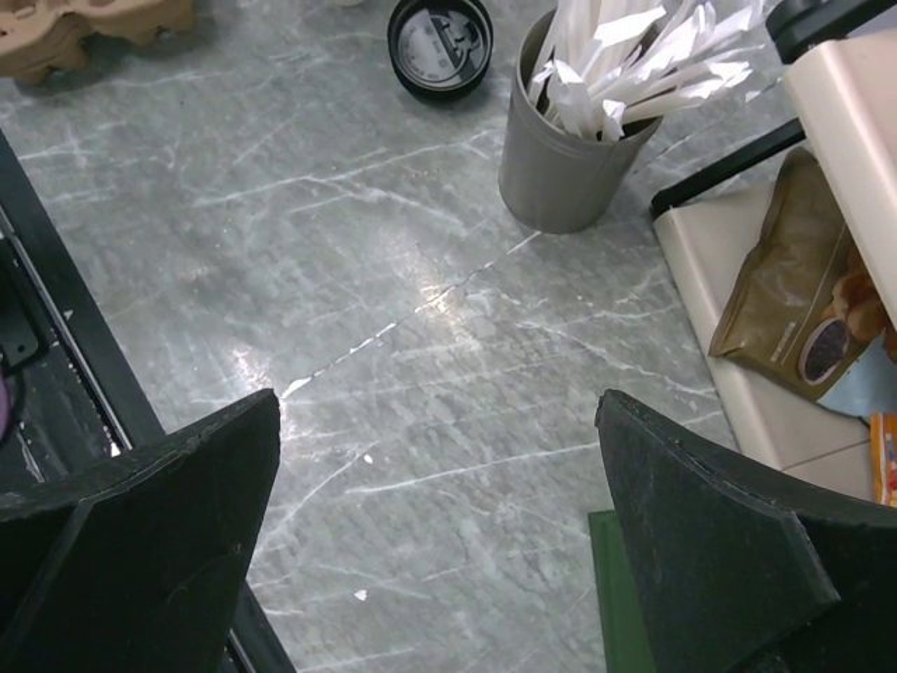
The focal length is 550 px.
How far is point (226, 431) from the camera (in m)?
0.11
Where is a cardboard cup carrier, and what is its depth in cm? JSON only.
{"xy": [84, 28], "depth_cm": 49.3}
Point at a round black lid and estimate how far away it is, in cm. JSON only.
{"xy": [440, 45], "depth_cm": 49.2}
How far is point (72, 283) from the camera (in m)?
0.49
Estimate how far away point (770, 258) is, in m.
0.44
